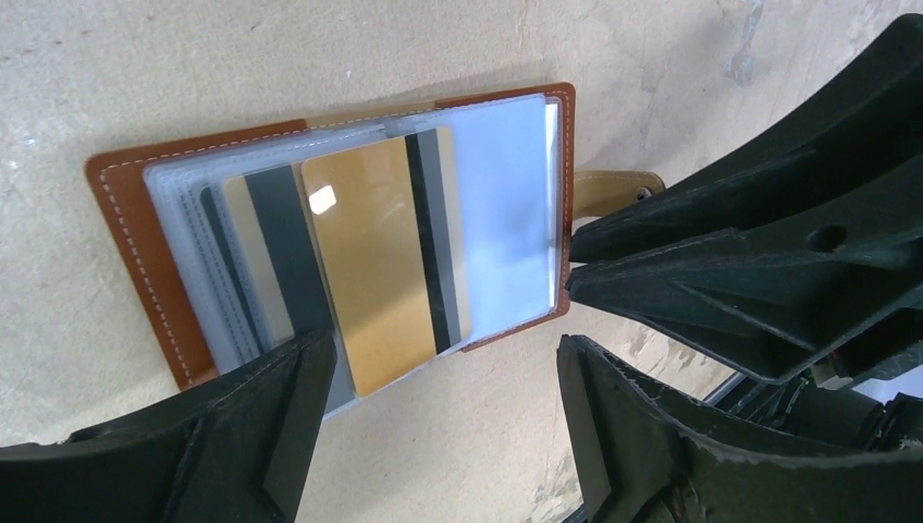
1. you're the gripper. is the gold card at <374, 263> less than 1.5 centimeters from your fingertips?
no
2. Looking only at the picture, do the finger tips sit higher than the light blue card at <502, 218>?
no
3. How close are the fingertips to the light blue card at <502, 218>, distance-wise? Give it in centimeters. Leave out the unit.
5.5
